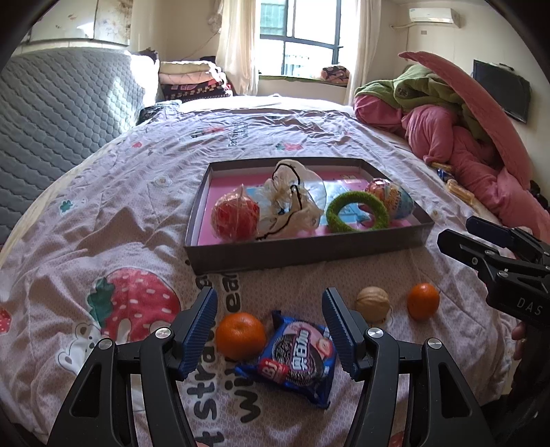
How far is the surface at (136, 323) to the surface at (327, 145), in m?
Just about 0.577 m.
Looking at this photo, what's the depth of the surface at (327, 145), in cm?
Close to 53.7 cm.
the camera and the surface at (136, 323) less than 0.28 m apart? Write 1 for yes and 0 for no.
1
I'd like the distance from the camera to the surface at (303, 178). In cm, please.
Around 23.7 cm.
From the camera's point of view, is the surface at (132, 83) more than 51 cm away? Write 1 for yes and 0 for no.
1
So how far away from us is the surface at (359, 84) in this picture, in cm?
219.9 cm.
